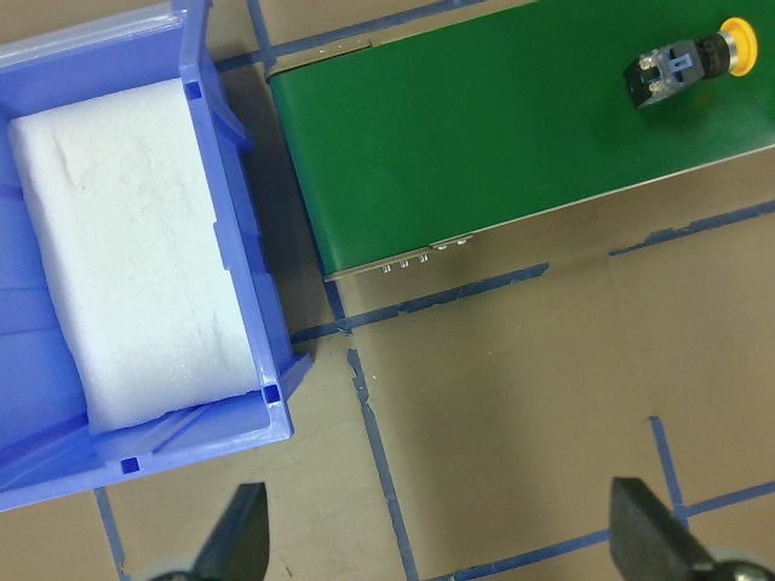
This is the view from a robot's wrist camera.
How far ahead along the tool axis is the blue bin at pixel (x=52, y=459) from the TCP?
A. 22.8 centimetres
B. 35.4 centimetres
A
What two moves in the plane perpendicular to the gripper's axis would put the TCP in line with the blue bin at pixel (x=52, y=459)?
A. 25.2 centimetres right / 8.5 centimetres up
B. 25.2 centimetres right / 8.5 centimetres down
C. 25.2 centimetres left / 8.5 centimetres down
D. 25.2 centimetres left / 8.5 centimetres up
C
